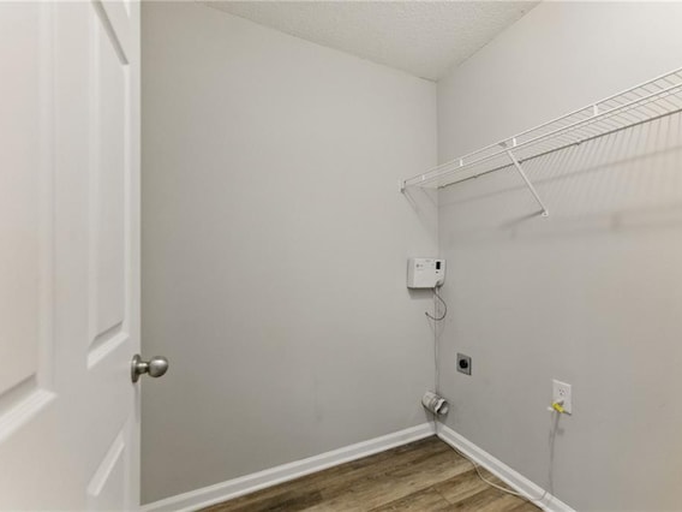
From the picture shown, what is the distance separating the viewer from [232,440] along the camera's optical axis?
1521 millimetres

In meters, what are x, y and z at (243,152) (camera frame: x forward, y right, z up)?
(1.55, -0.47, 0.51)

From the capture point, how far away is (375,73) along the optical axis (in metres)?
1.85

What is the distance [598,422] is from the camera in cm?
116

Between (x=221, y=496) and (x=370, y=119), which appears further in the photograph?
(x=370, y=119)

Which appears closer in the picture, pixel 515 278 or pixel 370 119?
pixel 515 278

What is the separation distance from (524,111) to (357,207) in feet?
3.13

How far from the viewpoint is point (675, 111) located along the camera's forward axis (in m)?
0.94

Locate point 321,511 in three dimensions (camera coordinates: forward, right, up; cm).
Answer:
(139, -8, -114)

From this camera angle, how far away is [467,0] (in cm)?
138

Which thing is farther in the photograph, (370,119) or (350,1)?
(370,119)

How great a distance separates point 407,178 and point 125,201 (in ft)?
5.00

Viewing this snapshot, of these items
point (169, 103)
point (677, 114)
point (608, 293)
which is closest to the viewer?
point (677, 114)

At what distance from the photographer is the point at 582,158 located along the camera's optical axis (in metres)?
1.21

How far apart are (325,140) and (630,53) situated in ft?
4.30

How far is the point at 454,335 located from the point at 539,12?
169 centimetres

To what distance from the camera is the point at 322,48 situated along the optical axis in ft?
5.66

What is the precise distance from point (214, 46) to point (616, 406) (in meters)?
2.30

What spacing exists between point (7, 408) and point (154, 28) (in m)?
1.64

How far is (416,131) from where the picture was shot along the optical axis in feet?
6.41

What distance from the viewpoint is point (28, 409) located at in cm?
37

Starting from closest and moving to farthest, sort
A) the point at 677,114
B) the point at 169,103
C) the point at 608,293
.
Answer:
the point at 677,114
the point at 608,293
the point at 169,103

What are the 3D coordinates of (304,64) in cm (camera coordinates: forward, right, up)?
(168, -19, 103)
